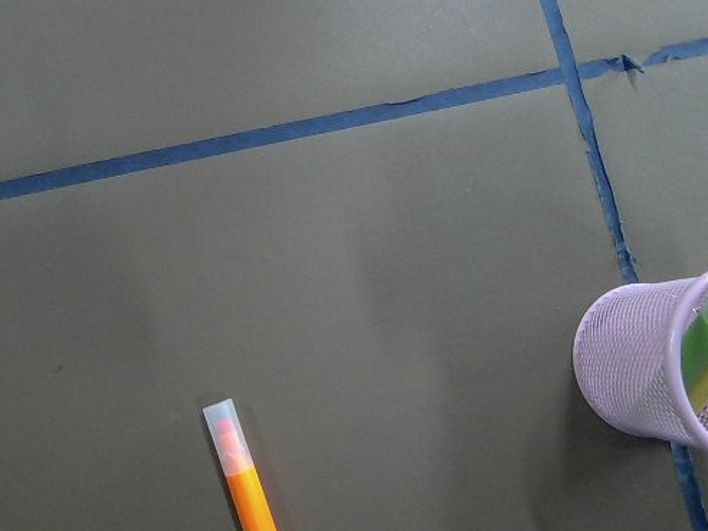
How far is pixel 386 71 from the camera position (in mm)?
382

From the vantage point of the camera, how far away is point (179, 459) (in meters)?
0.345

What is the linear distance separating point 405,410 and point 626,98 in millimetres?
222

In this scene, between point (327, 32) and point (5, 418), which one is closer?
point (5, 418)

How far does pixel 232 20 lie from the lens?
0.375 metres

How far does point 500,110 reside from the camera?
15.23 inches

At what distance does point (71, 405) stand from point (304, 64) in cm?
22.4

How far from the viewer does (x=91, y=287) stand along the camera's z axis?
0.350m

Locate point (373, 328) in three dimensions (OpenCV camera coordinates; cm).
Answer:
(1.0, 3.4, 36.4)

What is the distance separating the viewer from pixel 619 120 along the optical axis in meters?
0.394

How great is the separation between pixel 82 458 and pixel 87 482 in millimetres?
12

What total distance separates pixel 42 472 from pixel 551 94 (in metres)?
0.346

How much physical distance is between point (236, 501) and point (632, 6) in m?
0.361

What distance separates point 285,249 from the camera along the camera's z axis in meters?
0.364

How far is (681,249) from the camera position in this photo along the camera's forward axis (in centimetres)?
39.0

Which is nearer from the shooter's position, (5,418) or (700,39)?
(5,418)

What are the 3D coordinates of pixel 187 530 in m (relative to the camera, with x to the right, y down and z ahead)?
(-0.085, 0.134, 0.341)

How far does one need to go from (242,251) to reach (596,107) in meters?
0.221

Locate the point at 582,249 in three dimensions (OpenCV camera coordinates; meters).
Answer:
(0.128, -0.009, 0.383)

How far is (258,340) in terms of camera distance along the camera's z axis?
35.7 cm

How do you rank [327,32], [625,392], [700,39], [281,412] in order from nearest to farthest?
[625,392], [281,412], [327,32], [700,39]

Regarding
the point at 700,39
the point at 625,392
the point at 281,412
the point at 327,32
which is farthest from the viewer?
the point at 700,39

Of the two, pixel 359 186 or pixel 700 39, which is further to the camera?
pixel 700 39
